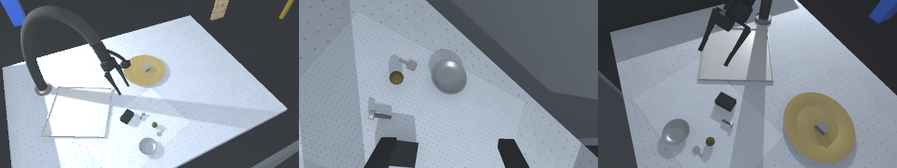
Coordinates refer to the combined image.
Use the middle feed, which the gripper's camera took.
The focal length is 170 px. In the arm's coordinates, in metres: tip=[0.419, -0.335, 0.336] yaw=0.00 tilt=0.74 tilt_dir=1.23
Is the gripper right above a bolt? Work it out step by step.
Bolt: at (378, 115)
Going straight down, the gripper lands at: (410, 144)
Error right in the picture ≈ -0.065 m
Error up in the picture ≈ 0.054 m
Picture right, in the arm's axes = (cos(yaw), sin(yaw)) = (cos(0.00), sin(0.00)) = (1.000, 0.000)
Picture up, in the arm's axes = (-sin(yaw), cos(yaw)) = (0.000, 1.000)
Move = error right × picture right + error up × picture up = -0.065 × (1.000, 0.000) + 0.054 × (0.000, 1.000) = (-0.065, 0.054) m
New position = tip + move = (0.419, -0.335) + (-0.065, 0.054) = (0.354, -0.281) m
Length of the move = √((-0.065)² + 0.054²) = 0.085 m
Lined up (within 0.02 m)? 0.085 ≥ 0.02, so no
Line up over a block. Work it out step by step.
Block: at (405, 154)
Going straight down, the gripper lands at: (410, 144)
Error right in the picture ≈ -0.007 m
Error up in the picture ≈ -0.017 m
Picture right, in the arm's axes = (cos(yaw), sin(yaw)) = (cos(0.00), sin(0.00)) = (1.000, 0.000)
Picture up, in the arm's axes = (-sin(yaw), cos(yaw)) = (0.000, 1.000)
Move = error right × picture right + error up × picture up = -0.007 × (1.000, 0.000) + (-0.017) × (0.000, 1.000) = (-0.007, -0.017) m
New position = tip + move = (0.419, -0.335) + (-0.007, -0.017) = (0.412, -0.352) m
Length of the move = √((-0.007)² + (-0.017)²) = 0.018 m
Lined up before moving (within 0.02 m)? 0.018 < 0.02, so yes
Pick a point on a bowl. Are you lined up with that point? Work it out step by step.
Bowl: at (449, 77)
Going straight down, the gripper lands at: (410, 144)
Error right in the picture ≈ 0.085 m
Error up in the picture ≈ 0.159 m
Picture right, in the arm's axes = (cos(yaw), sin(yaw)) = (cos(0.00), sin(0.00)) = (1.000, 0.000)
Picture up, in the arm's axes = (-sin(yaw), cos(yaw)) = (0.000, 1.000)
Move = error right × picture right + error up × picture up = 0.085 × (1.000, 0.000) + 0.159 × (0.000, 1.000) = (0.085, 0.159) m
New position = tip + move = (0.419, -0.335) + (0.085, 0.159) = (0.504, -0.176) m
Length of the move = √(0.085² + 0.159²) = 0.180 m
Lined up (within 0.02 m)? 0.180 ≥ 0.02, so no
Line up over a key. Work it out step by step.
Key: at (410, 64)
Going straight down, the gripper lands at: (410, 144)
Error right in the picture ≈ -0.012 m
Error up in the picture ≈ 0.179 m
Picture right, in the arm's axes = (cos(yaw), sin(yaw)) = (cos(0.00), sin(0.00)) = (1.000, 0.000)
Picture up, in the arm's axes = (-sin(yaw), cos(yaw)) = (0.000, 1.000)
Move = error right × picture right + error up × picture up = -0.012 × (1.000, 0.000) + 0.179 × (0.000, 1.000) = (-0.012, 0.179) m
New position = tip + move = (0.419, -0.335) + (-0.012, 0.179) = (0.407, -0.156) m
Length of the move = √((-0.012)² + 0.179²) = 0.179 m
Lined up before moving (within 0.02 m)? 0.179 ≥ 0.02, so no
